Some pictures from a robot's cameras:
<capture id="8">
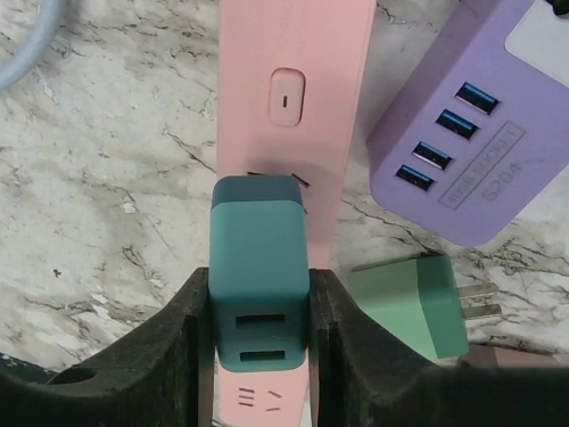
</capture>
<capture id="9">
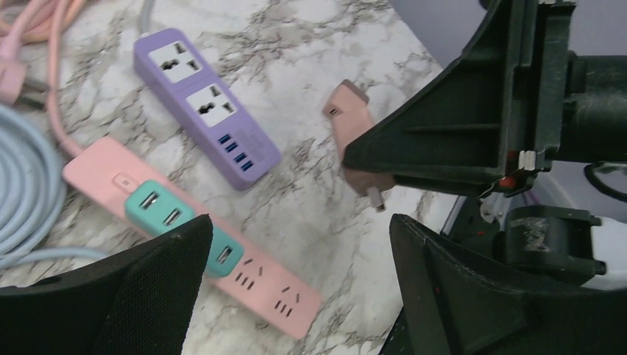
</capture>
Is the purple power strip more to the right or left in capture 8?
right
